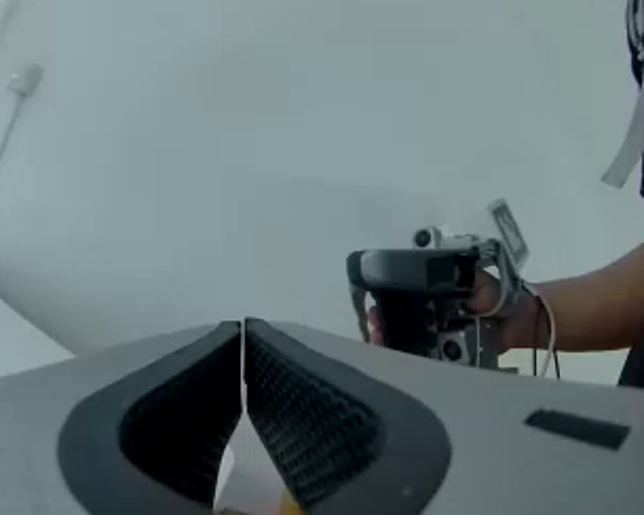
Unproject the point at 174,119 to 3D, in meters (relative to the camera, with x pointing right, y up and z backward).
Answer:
(-0.282, 0.263, -0.532)

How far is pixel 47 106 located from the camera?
1.706ft

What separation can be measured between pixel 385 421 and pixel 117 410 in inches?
2.19

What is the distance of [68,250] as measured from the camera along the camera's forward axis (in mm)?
535

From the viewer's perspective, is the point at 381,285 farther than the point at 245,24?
No

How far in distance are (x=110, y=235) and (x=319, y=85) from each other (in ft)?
1.651

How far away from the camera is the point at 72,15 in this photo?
1.670 ft

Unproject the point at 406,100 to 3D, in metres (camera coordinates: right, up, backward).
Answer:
(0.165, 0.271, -0.542)

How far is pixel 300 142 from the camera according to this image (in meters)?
0.540

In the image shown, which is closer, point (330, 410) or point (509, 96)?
point (330, 410)

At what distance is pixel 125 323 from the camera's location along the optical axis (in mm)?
542

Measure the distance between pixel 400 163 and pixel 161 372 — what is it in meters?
0.532

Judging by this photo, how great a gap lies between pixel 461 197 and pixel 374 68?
0.911 ft

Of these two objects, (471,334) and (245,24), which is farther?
(245,24)

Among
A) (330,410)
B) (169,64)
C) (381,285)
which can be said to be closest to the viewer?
(330,410)

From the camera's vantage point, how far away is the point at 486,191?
0.546m

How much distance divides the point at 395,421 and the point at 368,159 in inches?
20.38

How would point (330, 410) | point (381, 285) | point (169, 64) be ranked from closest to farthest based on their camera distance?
1. point (330, 410)
2. point (381, 285)
3. point (169, 64)

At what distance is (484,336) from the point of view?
27.5 centimetres

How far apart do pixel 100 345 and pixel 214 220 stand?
1.125ft

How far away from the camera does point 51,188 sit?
1.734ft

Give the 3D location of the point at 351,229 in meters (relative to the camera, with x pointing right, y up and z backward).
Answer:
(0.049, 0.046, -0.544)

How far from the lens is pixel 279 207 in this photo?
542mm
